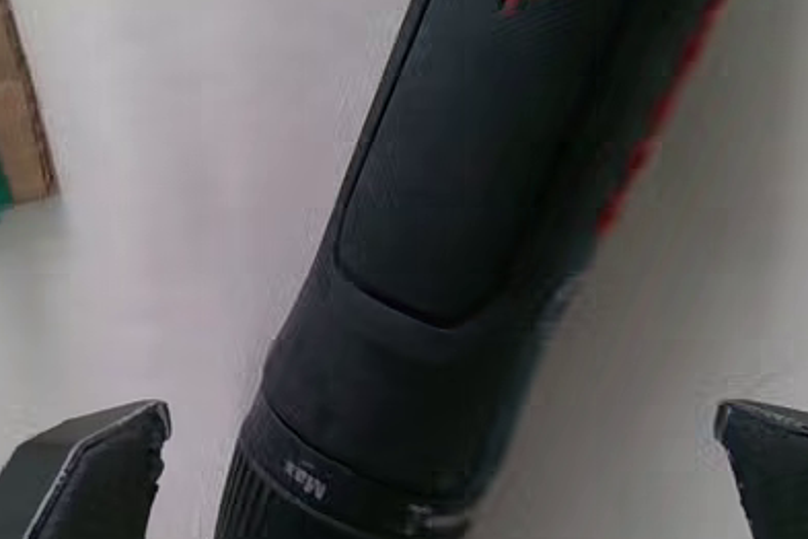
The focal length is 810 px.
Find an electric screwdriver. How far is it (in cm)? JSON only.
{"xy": [568, 1], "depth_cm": 9.2}
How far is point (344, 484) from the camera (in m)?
0.12
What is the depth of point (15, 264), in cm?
15.6
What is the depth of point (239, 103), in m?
0.14
